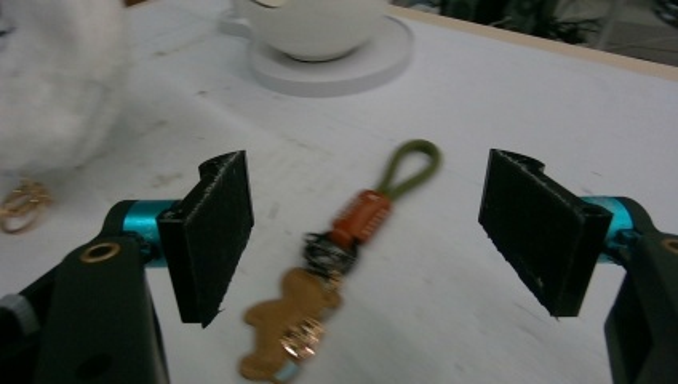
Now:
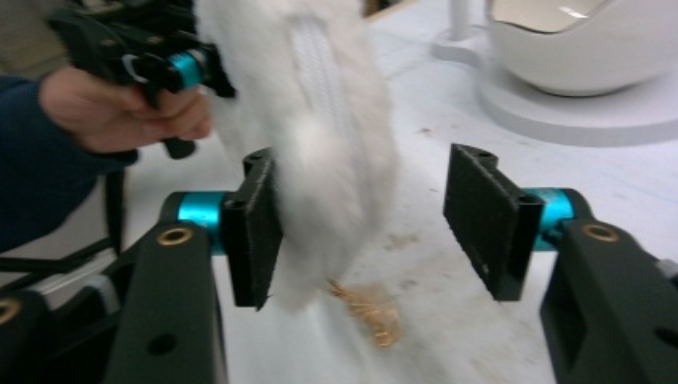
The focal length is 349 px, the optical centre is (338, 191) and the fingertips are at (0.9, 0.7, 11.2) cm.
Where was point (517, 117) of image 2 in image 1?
[274, 78]
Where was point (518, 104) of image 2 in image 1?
[275, 69]
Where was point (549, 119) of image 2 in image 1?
[296, 78]
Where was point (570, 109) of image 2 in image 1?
[311, 71]
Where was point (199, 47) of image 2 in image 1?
out of view
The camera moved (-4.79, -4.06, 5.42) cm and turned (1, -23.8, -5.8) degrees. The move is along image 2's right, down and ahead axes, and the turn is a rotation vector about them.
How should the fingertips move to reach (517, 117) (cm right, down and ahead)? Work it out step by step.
In image 1: (274, 78)
Lens distortion: small
Without the rotation = (274, 78) rotated by (-1, 23.8, 5.8) degrees = (433, 84)
Shift in x = 433 − 517 = -84 px
Pixels from centre = 433 − 338 = 95 px
Depth = (focal length × move right − pixels from centre × move ahead) / shift = (349 × (-4.79) − 95 × 5.42) / (-84) = (-1671.71 − 514.9) / (-84) = -2186.61 / (-84) = 26.0 cm
Right of the camera = (x − centre x) × depth / focal length = (517 − 338) × 26.0 / 349 = 13.3 cm
Down from the camera = (y − centre y) × depth / focal length = (117 − 191) × 26.0 / 349 = -5.5 cm
From the fingertips = (right, down, depth) − fingertips = (13.3, -5.5, 26.0) − (0.9, 0.7, 11.2) = (12.4, -6.2, 14.8) cm
Would closing now pinch that exact spot? no
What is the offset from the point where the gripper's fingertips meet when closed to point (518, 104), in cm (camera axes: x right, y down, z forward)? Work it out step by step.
In image 1: (275, 69)
Lens distortion: small
Without the rotation = (275, 69) rotated by (-1, 23.8, 5.8) degrees = (435, 75)
Shift in x = 435 − 518 = -83 px
Pixels from centre = 435 − 338 = 97 px
Depth = (focal length × move right − pixels from centre × move ahead) / shift = (349 × (-4.79) − 97 × 5.42) / (-83) = (-1671.71 − 525.74) / (-83) = -2197.45 / (-83) = 26.5 cm
Right of the camera = (x − centre x) × depth / focal length = (518 − 338) × 26.5 / 349 = 13.7 cm
Down from the camera = (y − centre y) × depth / focal length = (104 − 191) × 26.5 / 349 = -6.6 cm
From the fingertips = (right, down, depth) − fingertips = (13.7, -6.6, 26.5) − (0.9, 0.7, 11.2) = (12.8, -7.3, 15.3) cm
Would closing now pinch that exact spot? no
